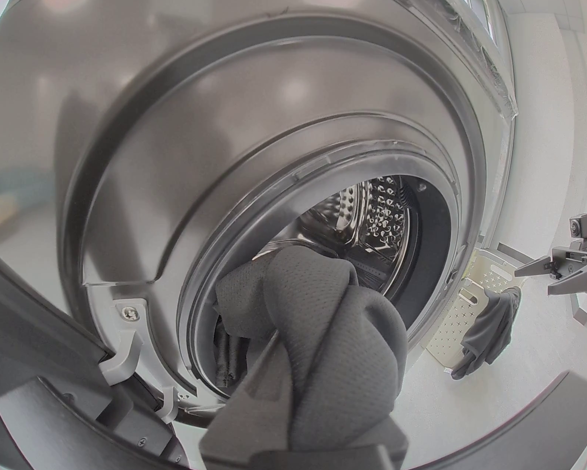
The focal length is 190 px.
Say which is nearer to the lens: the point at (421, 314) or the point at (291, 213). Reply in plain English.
Pretty sure it's the point at (291, 213).

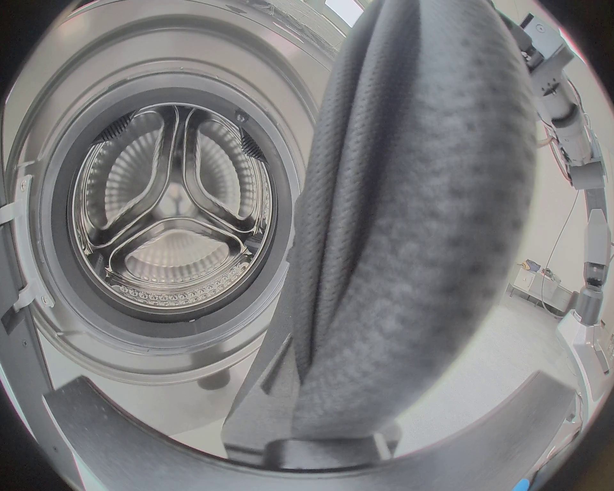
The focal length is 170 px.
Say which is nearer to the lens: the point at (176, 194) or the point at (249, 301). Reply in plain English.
Pretty sure it's the point at (249, 301).

